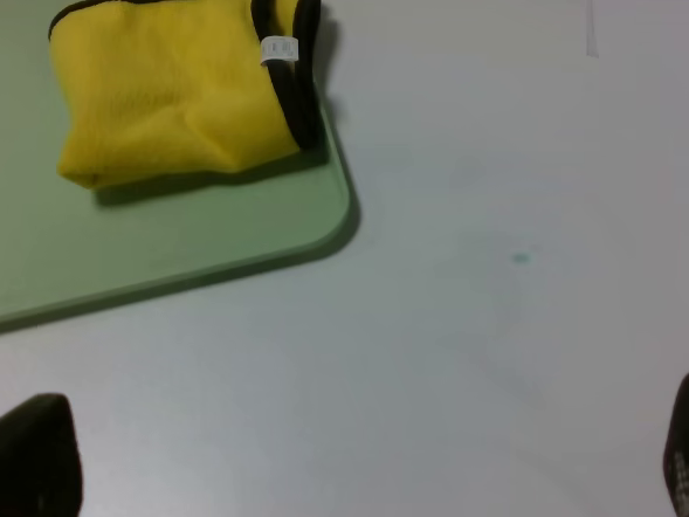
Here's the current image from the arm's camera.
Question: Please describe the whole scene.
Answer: A white surface with a few faint marks fills most of the view, and a pale green tray or board sits at the upper left. A folded yellow cloth with black trim and a small white tag lies on it. Dark shapes, probably the gripper's fingers, show at the lower left and right edges.

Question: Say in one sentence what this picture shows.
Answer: A folded yellow cloth with black edging lies on a pale green tray or board on a white surface.

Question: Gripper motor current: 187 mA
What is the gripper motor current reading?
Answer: The gripper motor current is 187 mA.

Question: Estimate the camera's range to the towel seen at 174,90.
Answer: 0.425 m

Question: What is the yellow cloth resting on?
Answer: The yellow cloth is resting on a flat green surface with a rounded corner.

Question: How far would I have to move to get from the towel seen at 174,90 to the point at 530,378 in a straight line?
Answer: 0.261 m

